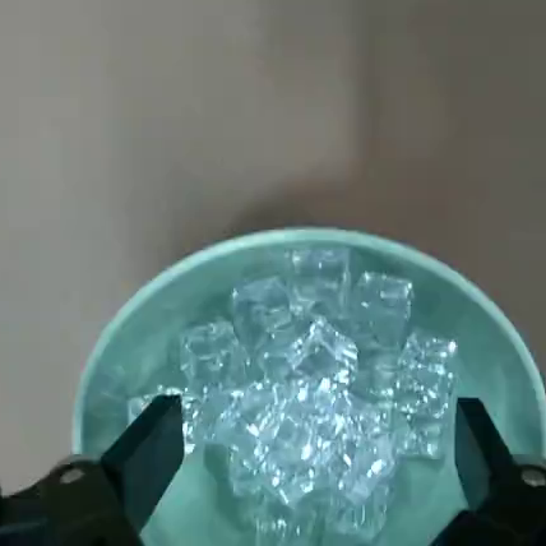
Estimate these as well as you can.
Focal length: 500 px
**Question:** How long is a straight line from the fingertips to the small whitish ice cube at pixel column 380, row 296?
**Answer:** 4 cm

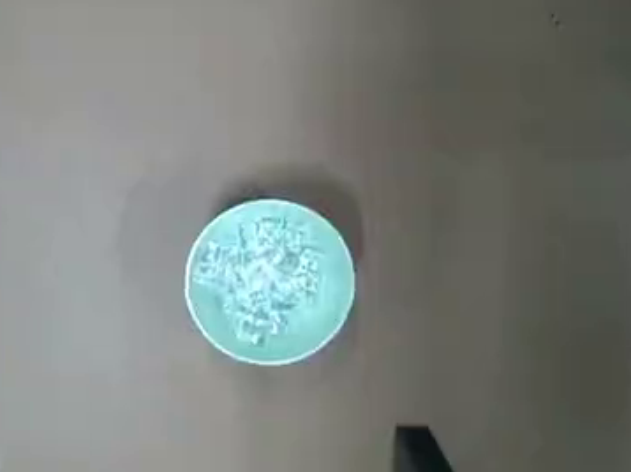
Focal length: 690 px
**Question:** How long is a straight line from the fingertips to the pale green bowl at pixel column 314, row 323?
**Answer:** 42 cm

